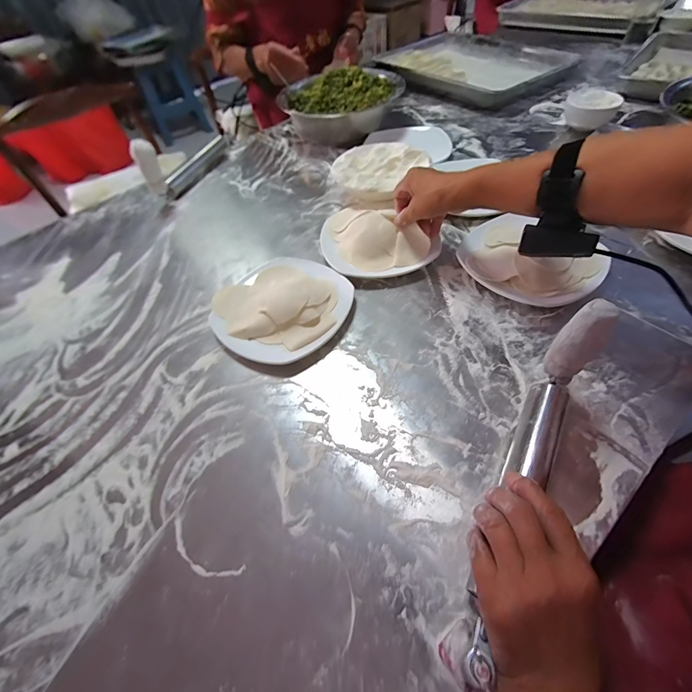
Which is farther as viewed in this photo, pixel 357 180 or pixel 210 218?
pixel 210 218

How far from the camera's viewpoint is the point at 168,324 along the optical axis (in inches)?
19.13

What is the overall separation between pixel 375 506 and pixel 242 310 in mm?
299

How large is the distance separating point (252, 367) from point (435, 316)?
9.80 inches

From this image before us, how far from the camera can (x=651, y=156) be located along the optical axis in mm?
280

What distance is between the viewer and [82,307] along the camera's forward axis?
0.514 m

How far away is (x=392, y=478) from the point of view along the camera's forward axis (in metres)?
0.329

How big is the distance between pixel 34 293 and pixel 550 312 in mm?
771

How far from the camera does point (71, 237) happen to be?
64.9cm

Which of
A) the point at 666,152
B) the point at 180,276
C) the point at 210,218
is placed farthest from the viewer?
the point at 210,218

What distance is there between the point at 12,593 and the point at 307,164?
31.29 inches

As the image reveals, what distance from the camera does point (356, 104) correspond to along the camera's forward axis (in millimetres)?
743

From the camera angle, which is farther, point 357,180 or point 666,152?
point 357,180

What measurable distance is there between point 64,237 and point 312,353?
59.5 centimetres

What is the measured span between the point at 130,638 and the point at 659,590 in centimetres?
42.7

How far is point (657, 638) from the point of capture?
0.818 ft

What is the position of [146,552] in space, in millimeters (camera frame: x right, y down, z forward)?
(-186, 193, 312)

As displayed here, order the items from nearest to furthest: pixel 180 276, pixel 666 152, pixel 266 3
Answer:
pixel 666 152 < pixel 180 276 < pixel 266 3

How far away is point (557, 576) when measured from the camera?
22.4 cm

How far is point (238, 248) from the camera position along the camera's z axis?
58.0 cm

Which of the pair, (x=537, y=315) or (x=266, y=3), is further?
(x=266, y=3)

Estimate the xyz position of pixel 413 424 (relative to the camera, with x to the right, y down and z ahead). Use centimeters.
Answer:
(7.4, 8.6, 36.7)

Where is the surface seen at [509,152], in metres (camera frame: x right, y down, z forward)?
(0.337, -0.399, 0.688)
